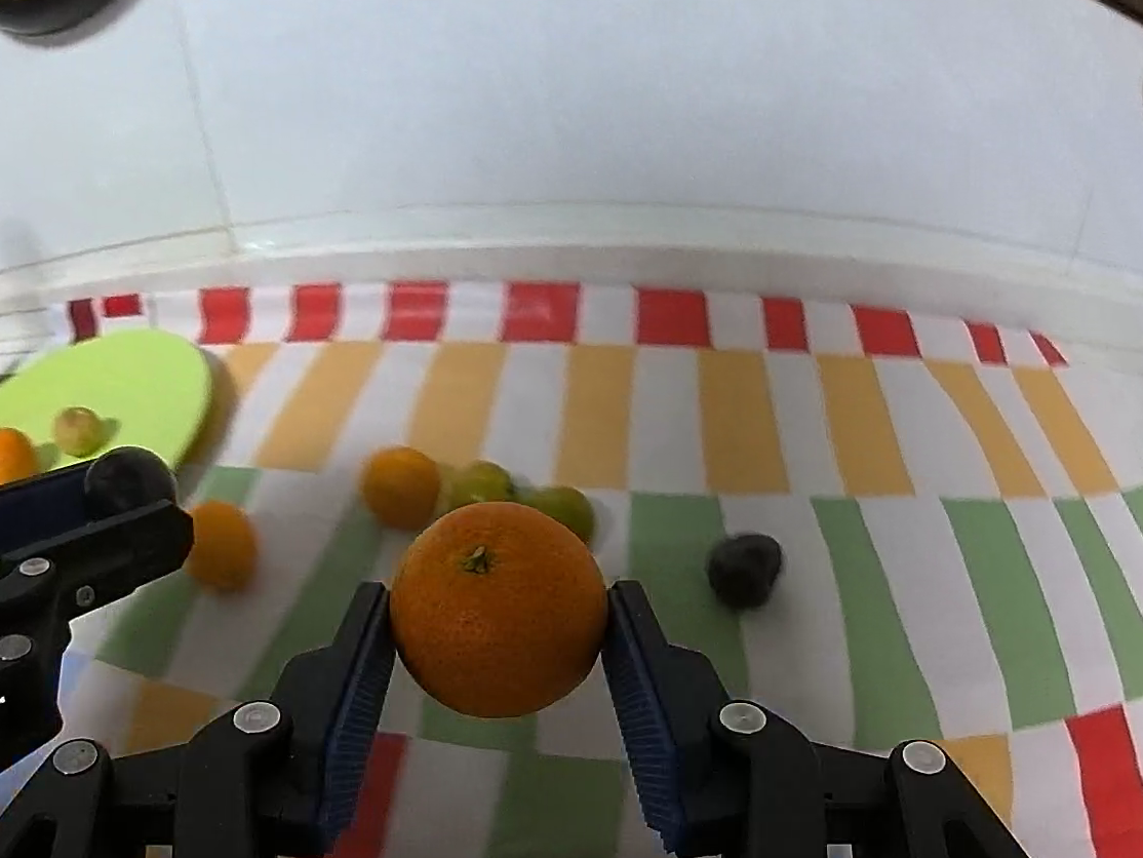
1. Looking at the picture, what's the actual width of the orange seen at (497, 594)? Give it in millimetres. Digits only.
39
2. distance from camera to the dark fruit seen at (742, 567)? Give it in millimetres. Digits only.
202
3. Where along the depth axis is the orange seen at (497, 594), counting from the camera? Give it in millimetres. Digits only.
103
